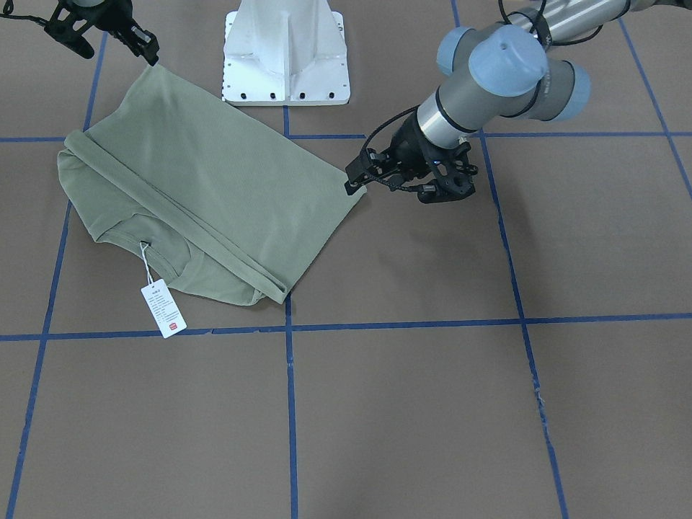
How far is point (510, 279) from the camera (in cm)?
88.9
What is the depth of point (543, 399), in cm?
80.4
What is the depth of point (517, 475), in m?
0.75
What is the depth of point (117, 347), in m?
0.81
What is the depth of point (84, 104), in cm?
101.3
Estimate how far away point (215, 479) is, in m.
0.73
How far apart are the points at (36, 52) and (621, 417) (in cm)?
132.4
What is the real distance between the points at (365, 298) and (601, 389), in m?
0.41
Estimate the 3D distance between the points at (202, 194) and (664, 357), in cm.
85.7
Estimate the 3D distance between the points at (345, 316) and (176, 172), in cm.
42.1
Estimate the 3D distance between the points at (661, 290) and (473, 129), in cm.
54.5
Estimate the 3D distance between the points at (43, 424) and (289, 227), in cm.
49.8
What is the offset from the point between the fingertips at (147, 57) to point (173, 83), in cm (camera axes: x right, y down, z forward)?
3.3, 2.9, 5.7
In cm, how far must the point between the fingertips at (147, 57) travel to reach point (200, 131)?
16.7
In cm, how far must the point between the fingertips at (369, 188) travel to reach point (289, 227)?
17.3
